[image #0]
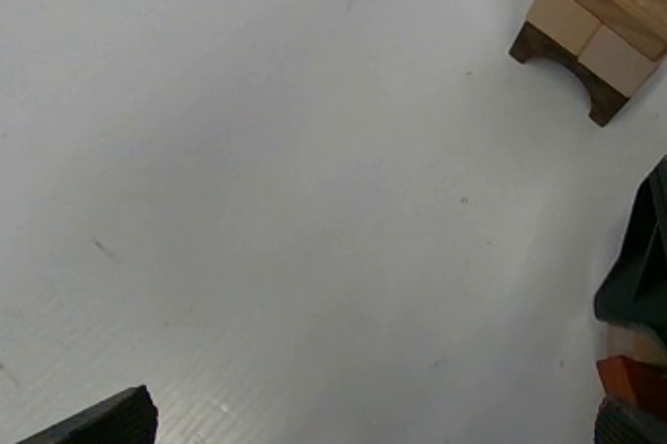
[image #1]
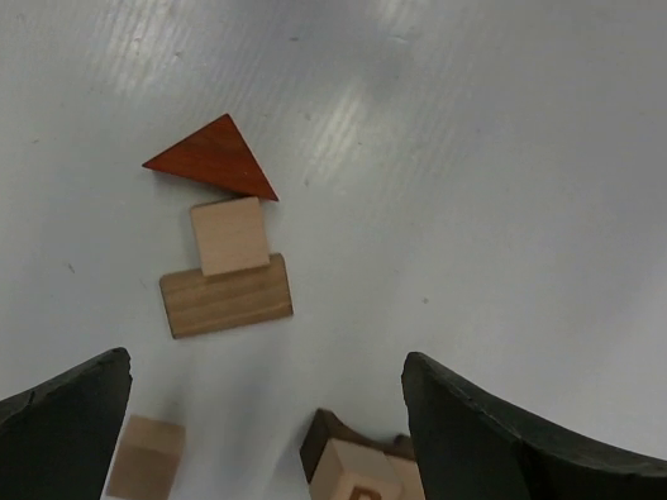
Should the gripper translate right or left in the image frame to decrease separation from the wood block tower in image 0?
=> Right
